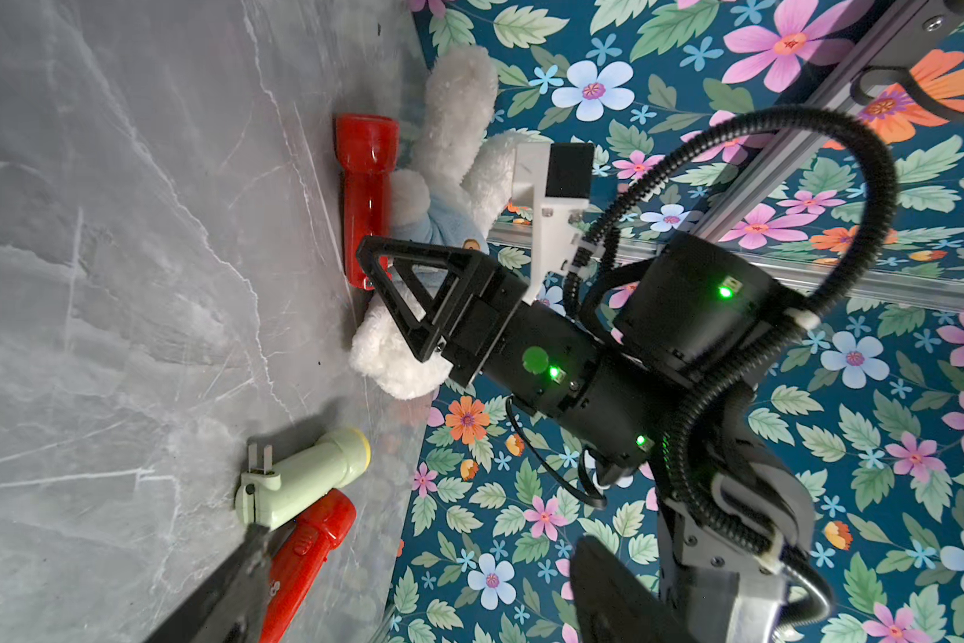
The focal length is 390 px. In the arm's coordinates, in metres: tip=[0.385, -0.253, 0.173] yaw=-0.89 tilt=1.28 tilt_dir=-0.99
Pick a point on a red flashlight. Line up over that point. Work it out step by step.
Red flashlight: pixel (368, 135)
Going straight down, the gripper lands at: (0, 418)
Error right in the image ≈ 0.224 m
Error up in the image ≈ 0.058 m
Image right, in the arm's axes = (cos(yaw), sin(yaw)) = (cos(-0.89), sin(-0.89)) = (0.629, -0.777)
Image up, in the arm's axes = (-sin(yaw), cos(yaw)) = (0.777, 0.629)
Move = error right · image right + error up · image up = 0.224 · (0.629, -0.777) + 0.058 · (0.777, 0.629) = (0.186, -0.138) m
Target = tip + move = (0.385, -0.253) + (0.186, -0.138) = (0.571, -0.391) m
Length of the move = √(0.186² + (-0.138)²) = 0.232 m
Lined up before moving (within 0.02 m)? 0.232 ≥ 0.02, so no
